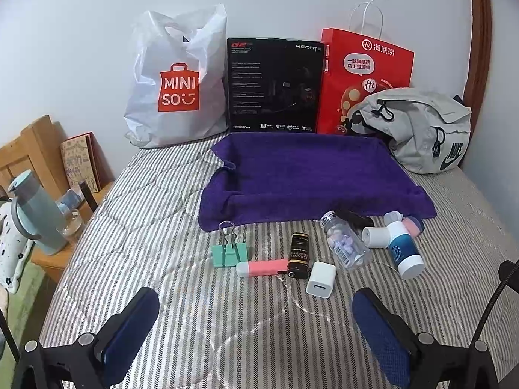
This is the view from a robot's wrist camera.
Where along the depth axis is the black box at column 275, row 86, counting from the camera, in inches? ~17.6 in
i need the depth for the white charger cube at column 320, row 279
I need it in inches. ~9.0 in
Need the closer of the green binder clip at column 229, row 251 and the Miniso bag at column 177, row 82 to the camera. The green binder clip
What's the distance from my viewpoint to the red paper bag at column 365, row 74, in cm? ~39.2 cm
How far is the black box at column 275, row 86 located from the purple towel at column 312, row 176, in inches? ~9.2 in
